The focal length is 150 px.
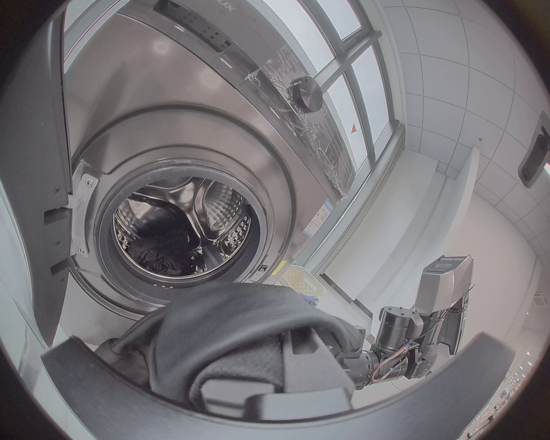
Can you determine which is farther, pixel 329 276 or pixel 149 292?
pixel 329 276

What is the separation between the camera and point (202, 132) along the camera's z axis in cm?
16.1

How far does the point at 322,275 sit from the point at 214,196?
94.15 inches

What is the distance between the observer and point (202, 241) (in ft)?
1.865

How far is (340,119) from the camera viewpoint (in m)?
1.264

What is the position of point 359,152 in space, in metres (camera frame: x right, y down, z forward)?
(1.144, -0.918, 1.758)

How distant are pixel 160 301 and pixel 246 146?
35.0 centimetres

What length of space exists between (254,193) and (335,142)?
0.202 metres

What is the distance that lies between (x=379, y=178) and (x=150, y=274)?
8.406 ft

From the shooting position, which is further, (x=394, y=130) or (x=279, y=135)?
(x=394, y=130)

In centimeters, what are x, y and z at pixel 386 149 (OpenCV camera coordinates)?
(176.3, -110.9, 187.0)

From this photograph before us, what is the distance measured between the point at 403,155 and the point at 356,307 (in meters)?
2.763

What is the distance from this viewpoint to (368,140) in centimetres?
169.0

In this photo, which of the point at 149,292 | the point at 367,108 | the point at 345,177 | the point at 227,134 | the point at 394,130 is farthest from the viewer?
the point at 394,130

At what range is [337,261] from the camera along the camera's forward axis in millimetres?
2306

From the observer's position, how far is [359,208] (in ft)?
6.483

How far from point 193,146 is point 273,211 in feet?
0.612

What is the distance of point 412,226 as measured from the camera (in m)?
1.838

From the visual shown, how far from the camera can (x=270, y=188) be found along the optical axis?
0.269 m

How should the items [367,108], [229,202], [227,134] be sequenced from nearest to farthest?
[227,134] < [229,202] < [367,108]

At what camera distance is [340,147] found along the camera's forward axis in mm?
299

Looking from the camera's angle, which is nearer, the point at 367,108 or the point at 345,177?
the point at 345,177

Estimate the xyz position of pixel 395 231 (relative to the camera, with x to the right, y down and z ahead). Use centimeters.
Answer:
(186.9, 17.8, 191.4)
